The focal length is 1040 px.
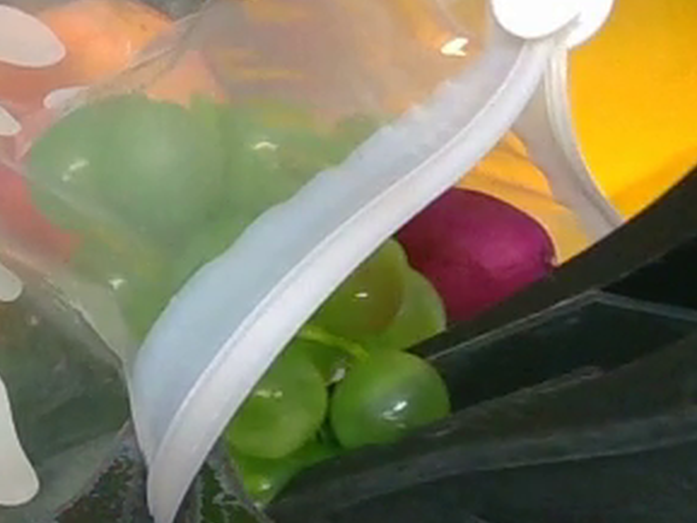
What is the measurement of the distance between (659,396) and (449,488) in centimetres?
3.4

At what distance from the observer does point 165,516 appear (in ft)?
0.33

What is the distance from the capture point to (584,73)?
1.570 feet

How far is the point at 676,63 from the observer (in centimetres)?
50.3

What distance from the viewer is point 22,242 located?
0.613 ft

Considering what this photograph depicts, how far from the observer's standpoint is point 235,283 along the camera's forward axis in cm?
13.1

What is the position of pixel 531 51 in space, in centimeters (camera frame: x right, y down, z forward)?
(2.6, -3.0, 15.6)

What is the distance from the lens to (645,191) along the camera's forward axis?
1.616ft

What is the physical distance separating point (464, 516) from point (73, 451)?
7.1 cm

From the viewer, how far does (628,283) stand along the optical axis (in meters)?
0.16

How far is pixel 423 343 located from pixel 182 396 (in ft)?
0.20

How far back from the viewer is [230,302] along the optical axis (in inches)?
5.07

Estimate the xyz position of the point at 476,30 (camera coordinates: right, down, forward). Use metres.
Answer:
(0.019, -0.035, 0.165)

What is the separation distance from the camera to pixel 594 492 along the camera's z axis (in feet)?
0.50

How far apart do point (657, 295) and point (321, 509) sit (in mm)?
59

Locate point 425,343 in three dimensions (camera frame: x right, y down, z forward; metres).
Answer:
(0.012, 0.013, 0.173)
